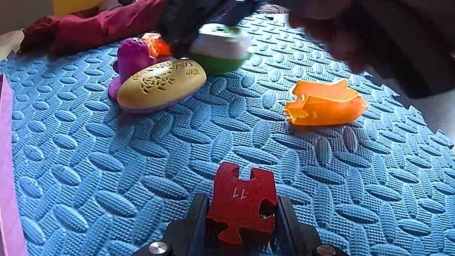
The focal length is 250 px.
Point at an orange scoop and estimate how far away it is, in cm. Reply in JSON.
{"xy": [324, 105], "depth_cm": 17.5}
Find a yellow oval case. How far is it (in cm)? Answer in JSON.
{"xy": [161, 85], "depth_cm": 17.2}
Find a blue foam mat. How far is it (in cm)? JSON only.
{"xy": [91, 163], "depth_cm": 14.5}
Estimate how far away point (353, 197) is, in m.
0.143
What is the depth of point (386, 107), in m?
0.228
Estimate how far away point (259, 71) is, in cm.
24.9
